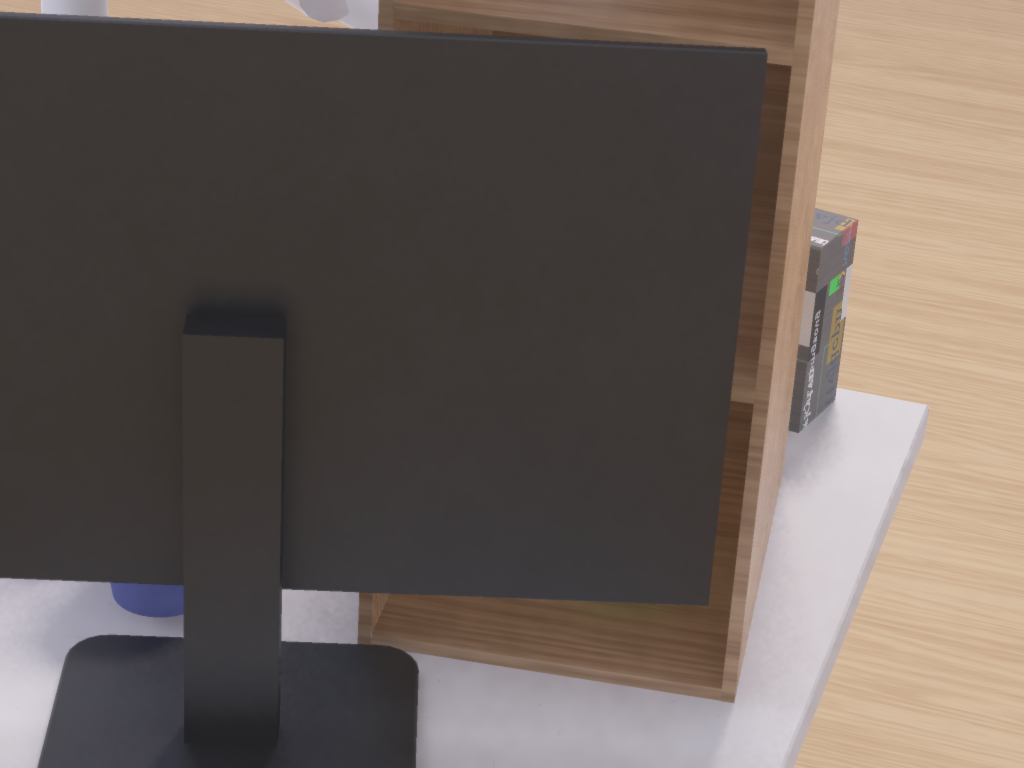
For the point at (762, 149) and the point at (659, 597), which is farther from the camera? Reply in plain English.
Of the point at (762, 149) and the point at (659, 597), the camera is farther from the point at (762, 149).
Along the viewing direction, how far away is the point at (164, 589)? Reply in plain English.
In this image, the depth of the point at (164, 589) is roughly 162 centimetres.
How far does the point at (164, 589) sit from the point at (847, 357)? Reply in plain English.
The Euclidean distance from the point at (847, 357) to the point at (164, 589) measures 198 centimetres.
